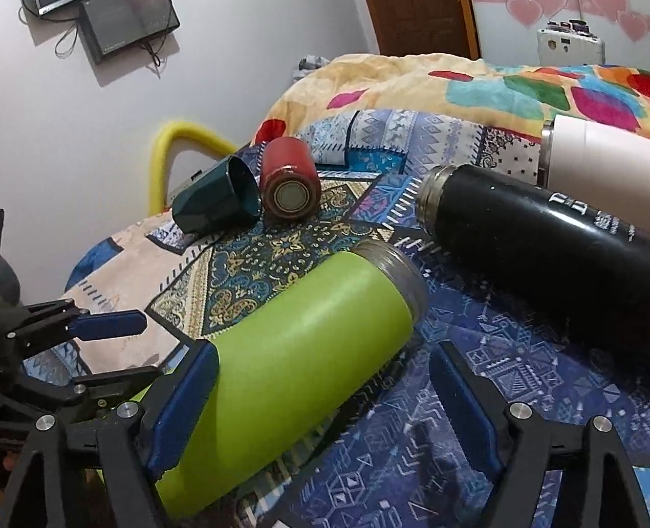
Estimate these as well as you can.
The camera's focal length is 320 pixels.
range to the spot at pixel x=169, y=123: 1.14 m
proximity winner the spot at pixel x=276, y=321 vs the spot at pixel x=161, y=28: the spot at pixel x=276, y=321
the spot at pixel x=420, y=356 z-depth: 0.16 m
camera-nearest of the spot at pixel x=283, y=85 and the spot at pixel x=482, y=271: the spot at pixel x=482, y=271
depth at the spot at pixel x=587, y=327: 0.13 m
spatial distance the spot at pixel x=276, y=321 to the spot at pixel x=420, y=356: 0.09 m
